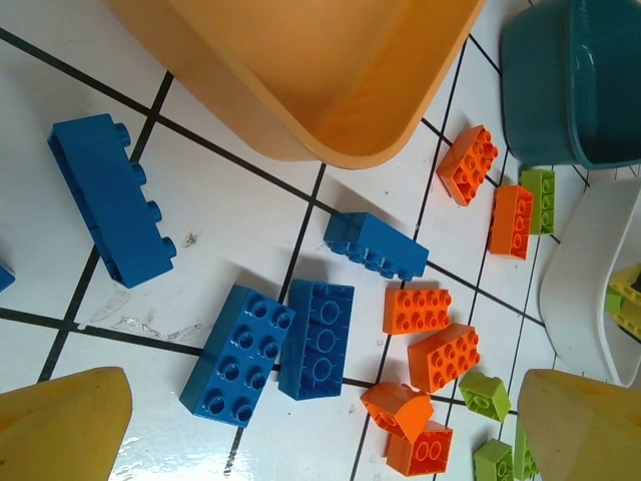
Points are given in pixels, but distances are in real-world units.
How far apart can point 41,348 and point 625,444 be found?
7.43 inches

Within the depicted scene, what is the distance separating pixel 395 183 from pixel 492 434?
27.4cm

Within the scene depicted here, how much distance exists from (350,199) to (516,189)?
182mm

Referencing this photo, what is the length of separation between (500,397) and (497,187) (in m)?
0.187

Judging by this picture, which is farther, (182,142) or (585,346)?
(585,346)

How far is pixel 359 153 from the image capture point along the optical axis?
0.186 meters

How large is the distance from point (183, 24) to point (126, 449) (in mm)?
181

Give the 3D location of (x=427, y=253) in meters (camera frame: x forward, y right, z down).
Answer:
(0.261, 0.072, 0.007)

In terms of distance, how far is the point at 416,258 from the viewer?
0.834ft

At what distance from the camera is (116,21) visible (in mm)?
172

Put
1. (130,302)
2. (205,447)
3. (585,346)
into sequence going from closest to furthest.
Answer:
(130,302), (205,447), (585,346)

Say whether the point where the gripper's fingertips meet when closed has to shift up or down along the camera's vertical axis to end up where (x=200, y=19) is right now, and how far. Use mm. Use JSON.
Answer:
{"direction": "up", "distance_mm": 107}

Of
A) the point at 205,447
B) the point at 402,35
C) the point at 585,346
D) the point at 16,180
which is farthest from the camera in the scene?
the point at 585,346

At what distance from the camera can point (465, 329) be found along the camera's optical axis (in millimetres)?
321

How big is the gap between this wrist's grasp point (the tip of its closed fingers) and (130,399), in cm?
4.7

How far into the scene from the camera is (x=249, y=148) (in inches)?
8.41

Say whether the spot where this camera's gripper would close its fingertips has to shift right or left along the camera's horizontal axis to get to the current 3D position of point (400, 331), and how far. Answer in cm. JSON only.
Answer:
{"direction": "right", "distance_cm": 5.6}

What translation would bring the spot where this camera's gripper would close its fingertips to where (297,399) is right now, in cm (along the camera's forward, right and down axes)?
(11.8, -1.3, 5.0)

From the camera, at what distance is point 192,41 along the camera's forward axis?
0.468ft

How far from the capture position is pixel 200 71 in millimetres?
161

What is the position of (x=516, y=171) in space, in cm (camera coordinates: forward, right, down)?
(39.5, 19.8, -7.1)

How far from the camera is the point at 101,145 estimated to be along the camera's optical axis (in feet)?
0.471

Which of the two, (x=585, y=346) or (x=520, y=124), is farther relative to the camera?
(x=585, y=346)

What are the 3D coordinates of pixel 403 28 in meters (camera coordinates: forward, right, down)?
(0.268, 0.058, -0.146)

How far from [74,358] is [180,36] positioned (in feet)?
0.451

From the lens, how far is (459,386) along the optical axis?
0.344m

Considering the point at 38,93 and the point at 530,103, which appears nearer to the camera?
the point at 38,93
